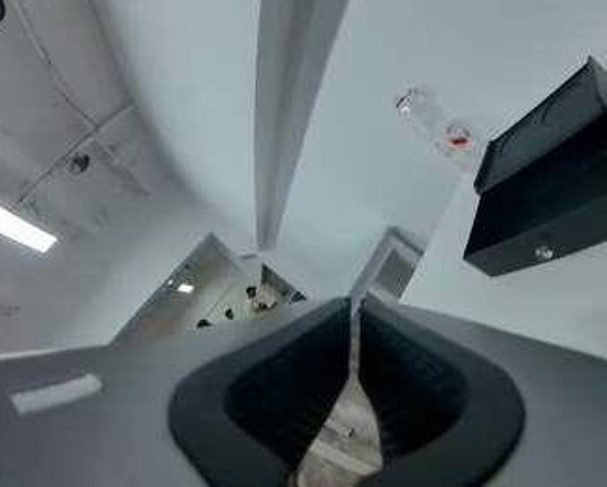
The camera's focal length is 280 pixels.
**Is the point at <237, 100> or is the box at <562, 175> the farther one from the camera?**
the point at <237, 100>

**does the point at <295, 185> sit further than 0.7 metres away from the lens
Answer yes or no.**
yes

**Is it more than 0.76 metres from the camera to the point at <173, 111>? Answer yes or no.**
yes

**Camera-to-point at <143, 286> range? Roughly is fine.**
3.23 metres

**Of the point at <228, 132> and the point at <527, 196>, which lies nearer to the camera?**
the point at <527, 196>

